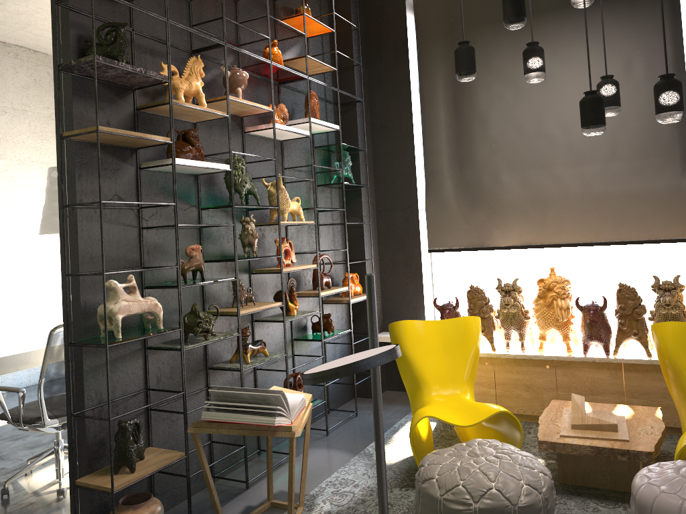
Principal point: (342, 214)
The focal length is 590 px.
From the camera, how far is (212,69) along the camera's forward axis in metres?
3.98

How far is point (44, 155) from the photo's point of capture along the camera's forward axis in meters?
2.90

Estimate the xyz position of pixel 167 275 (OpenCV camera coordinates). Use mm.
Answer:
(-1034, 361, 3484)

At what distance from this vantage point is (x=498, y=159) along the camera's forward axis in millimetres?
5191

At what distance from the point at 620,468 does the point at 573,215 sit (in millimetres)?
2192

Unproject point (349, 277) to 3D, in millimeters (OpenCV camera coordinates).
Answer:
(53, 530, 4959)

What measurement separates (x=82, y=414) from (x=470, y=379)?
2.43 m

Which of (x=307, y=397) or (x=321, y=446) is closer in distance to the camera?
(x=307, y=397)

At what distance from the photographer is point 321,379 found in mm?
1011

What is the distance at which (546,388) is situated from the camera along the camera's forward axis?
4.42 m

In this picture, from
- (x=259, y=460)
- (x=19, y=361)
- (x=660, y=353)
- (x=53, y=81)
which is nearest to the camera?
(x=19, y=361)

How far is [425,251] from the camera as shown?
5.63 m

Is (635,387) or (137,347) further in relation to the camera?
(635,387)

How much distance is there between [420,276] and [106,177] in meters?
3.19

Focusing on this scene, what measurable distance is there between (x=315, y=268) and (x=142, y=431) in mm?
1798

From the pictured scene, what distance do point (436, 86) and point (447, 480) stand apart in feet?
12.0

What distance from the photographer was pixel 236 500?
344 centimetres

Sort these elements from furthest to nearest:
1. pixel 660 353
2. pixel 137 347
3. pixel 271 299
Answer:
1. pixel 271 299
2. pixel 660 353
3. pixel 137 347

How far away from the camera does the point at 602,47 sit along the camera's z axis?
482 centimetres

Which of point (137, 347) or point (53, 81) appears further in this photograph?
point (137, 347)

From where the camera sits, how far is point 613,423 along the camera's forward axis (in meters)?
3.31

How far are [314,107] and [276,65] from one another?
2.03 feet

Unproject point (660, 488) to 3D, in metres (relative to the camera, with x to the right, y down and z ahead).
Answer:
(1.33, 1.16, 2.49)
